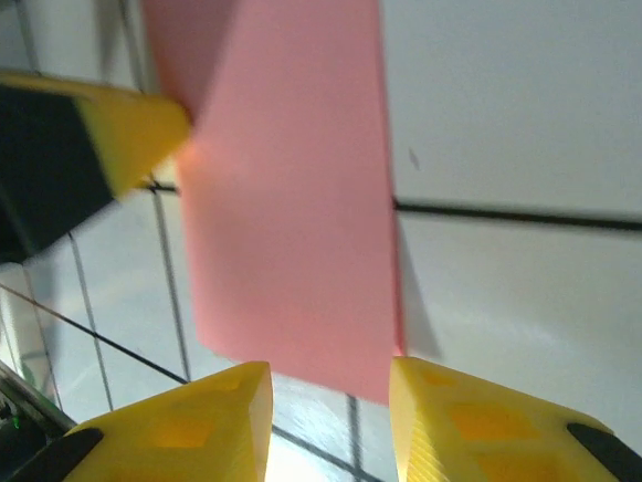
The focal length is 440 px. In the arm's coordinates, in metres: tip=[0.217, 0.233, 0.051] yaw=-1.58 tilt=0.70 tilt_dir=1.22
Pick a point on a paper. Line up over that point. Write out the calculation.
Paper: pixel (287, 173)
Spot straight below the gripper: (418, 311)
Error right in the image: about -0.046 m
Error up in the image: about 0.038 m
Image right, in the arm's axes = (cos(yaw), sin(yaw)) = (cos(-1.58), sin(-1.58)) = (-0.009, -1.000)
Image up, in the arm's axes = (-sin(yaw), cos(yaw)) = (1.000, -0.009)
Move = error right * image right + error up * image up = -0.046 * (-0.009, -1.000) + 0.038 * (1.000, -0.009) = (0.038, 0.046) m
Goal = tip + move = (0.217, 0.233) + (0.038, 0.046) = (0.255, 0.279) m
Distance to move = sqrt(0.038^2 + 0.046^2) = 0.060 m
Already lined up (within 0.02 m)? 0.060 >= 0.02, so no
